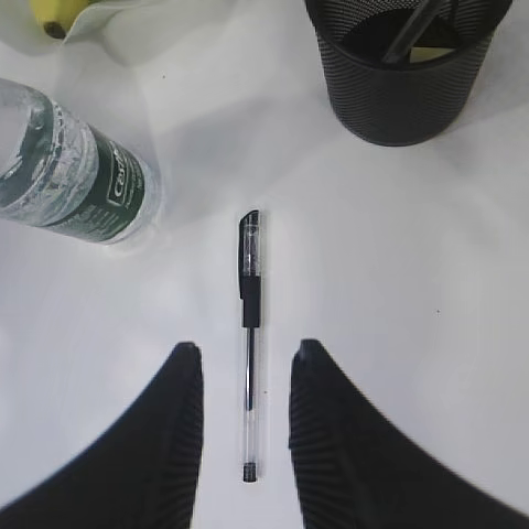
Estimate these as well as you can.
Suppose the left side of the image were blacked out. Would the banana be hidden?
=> Yes.
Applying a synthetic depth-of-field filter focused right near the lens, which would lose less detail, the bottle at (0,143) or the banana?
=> The bottle.
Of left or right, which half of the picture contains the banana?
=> Left.
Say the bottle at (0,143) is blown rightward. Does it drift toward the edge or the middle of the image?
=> The middle.
